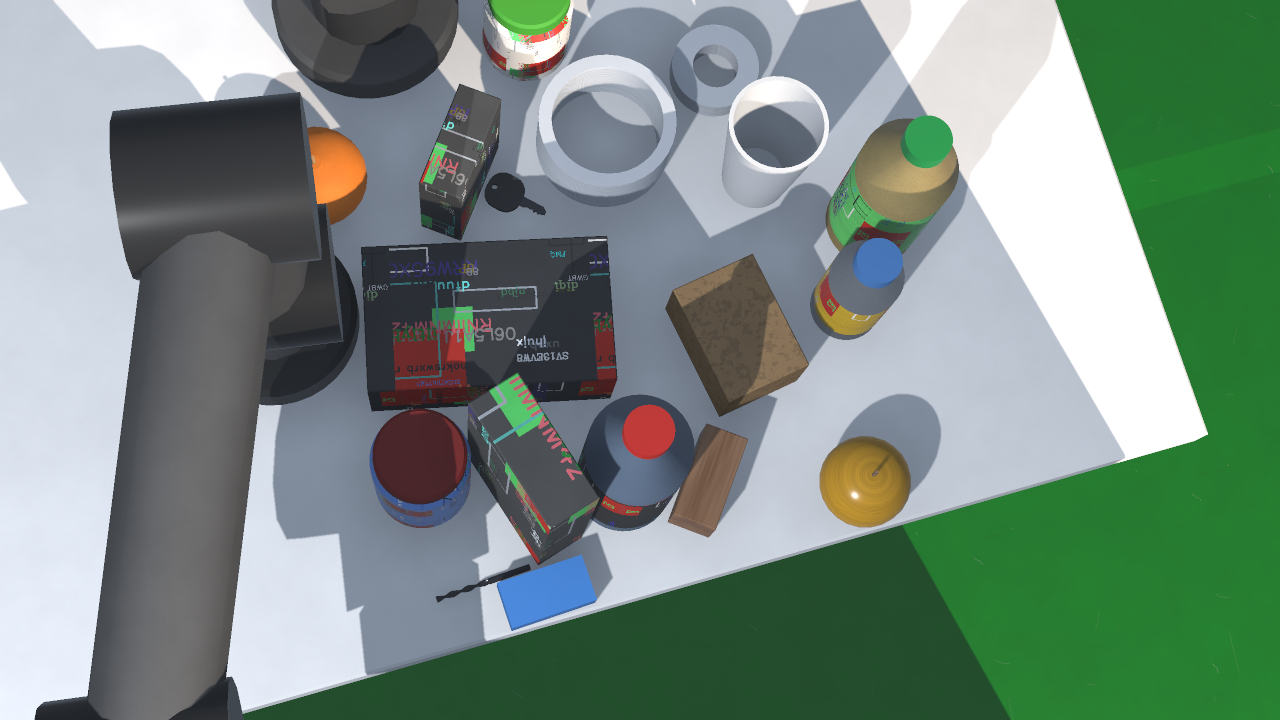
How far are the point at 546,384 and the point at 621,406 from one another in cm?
10.2

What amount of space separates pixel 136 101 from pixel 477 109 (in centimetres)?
25.5

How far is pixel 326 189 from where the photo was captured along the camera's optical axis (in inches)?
51.09

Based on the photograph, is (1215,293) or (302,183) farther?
(1215,293)

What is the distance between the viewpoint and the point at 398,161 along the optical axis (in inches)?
53.76

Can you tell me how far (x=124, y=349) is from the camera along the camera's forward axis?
1320mm

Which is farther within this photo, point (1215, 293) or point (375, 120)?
point (1215, 293)

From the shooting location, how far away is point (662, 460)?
116.8cm

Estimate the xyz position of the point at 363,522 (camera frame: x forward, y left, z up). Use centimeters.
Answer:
(130.9, 18.3, -10.8)

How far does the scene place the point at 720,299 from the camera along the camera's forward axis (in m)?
1.31

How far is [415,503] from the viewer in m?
1.22

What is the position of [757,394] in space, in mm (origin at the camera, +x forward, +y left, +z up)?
(1326, -79, -23)

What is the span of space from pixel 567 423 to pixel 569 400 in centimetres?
1.6

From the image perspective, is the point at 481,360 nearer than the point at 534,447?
No

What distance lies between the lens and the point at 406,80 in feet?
4.45

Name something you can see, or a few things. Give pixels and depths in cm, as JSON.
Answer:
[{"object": "block", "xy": [708, 481], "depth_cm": 129.5}]

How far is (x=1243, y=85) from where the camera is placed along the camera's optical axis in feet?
6.92

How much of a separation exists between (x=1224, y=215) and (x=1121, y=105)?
0.16 m
